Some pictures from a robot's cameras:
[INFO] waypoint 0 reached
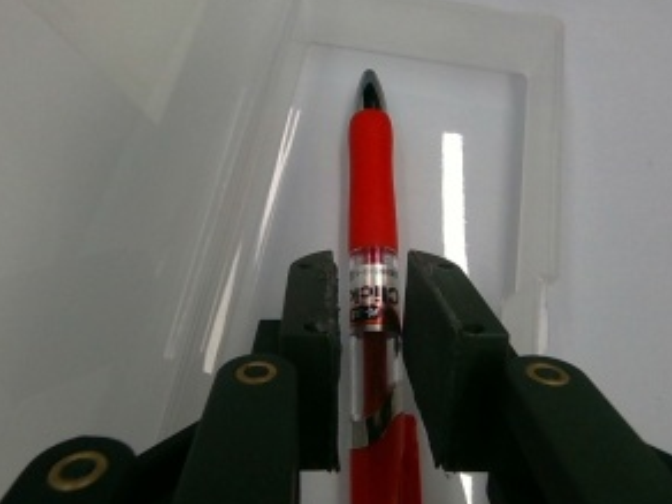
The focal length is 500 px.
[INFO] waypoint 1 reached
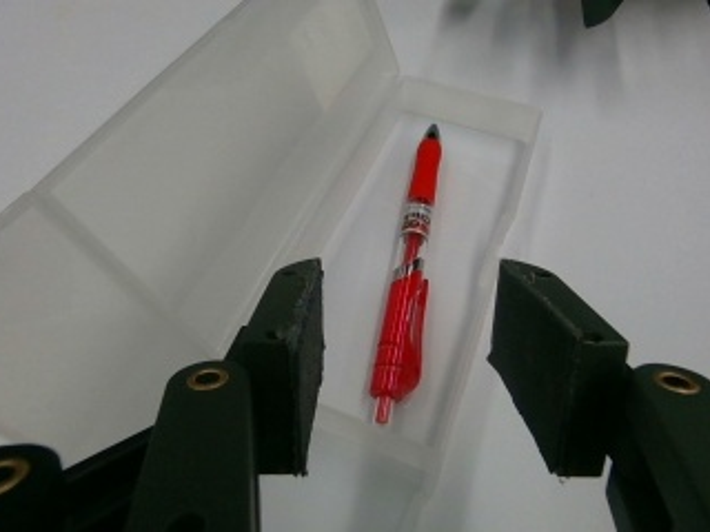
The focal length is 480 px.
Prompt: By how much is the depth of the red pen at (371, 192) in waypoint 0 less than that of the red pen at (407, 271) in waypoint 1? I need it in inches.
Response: 3.0 inches

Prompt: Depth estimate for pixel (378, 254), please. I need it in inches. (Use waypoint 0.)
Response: 3.9 inches

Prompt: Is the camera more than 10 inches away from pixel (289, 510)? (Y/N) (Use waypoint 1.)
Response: N

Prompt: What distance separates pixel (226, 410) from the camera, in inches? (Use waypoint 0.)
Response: 2.4 inches

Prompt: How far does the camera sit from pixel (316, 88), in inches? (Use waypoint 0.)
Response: 5.8 inches

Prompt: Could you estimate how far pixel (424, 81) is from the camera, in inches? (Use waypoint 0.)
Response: 5.9 inches

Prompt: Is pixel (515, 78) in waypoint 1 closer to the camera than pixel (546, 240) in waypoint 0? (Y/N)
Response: N

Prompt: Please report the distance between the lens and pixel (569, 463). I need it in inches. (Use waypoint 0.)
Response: 2.1 inches

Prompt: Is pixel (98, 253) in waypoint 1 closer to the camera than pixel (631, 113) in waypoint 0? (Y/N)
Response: Y

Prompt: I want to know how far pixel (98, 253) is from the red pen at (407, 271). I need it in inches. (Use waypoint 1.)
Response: 4.1 inches

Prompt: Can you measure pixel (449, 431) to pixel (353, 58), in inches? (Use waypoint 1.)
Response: 6.2 inches

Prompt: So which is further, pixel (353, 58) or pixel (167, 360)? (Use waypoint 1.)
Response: pixel (353, 58)

